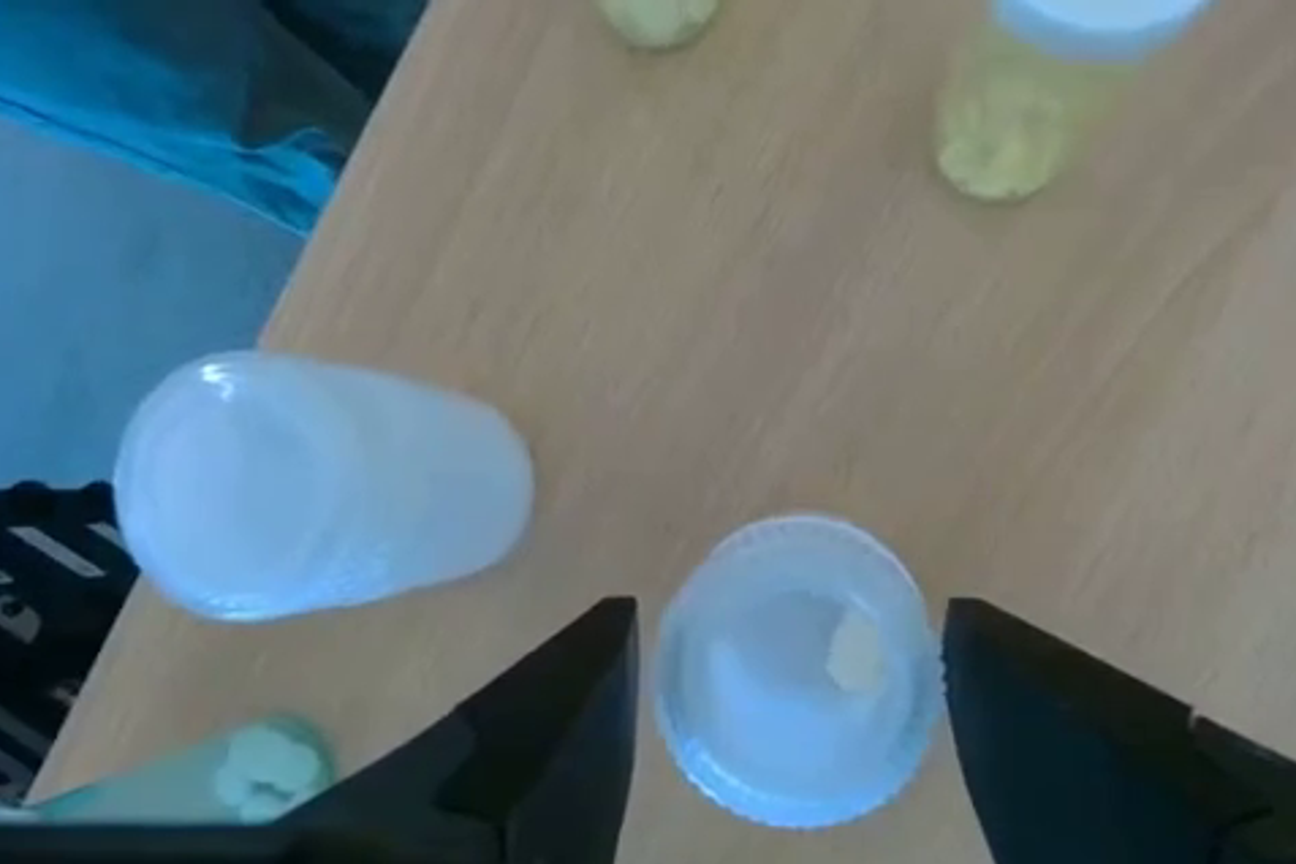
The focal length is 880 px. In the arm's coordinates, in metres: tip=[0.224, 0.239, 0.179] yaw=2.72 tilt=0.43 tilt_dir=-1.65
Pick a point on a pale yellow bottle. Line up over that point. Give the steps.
Pale yellow bottle: at (1031, 110)
Spot straight below the gripper: (790, 627)
Offset right in the picture ≈ 0.038 m
Offset up in the picture ≈ 0.079 m
Picture right, in the arm's axes = (cos(yaw), sin(yaw)) = (cos(2.72), sin(2.72)) = (-0.912, 0.409)
Picture up, in the arm's axes = (-sin(yaw), cos(yaw)) = (-0.409, -0.912)
Move = offset right × picture right + offset up × picture up = 0.038 × (-0.912, 0.409) + 0.079 × (-0.409, -0.912) = (-0.067, -0.057) m
New position = tip + move = (0.224, 0.239) + (-0.067, -0.057) = (0.157, 0.182) m
Length of the move = √((-0.067)² + (-0.057)²) = 0.088 m
Lined up to begin with (within 0.02 m)? 0.088 ≥ 0.02, so no
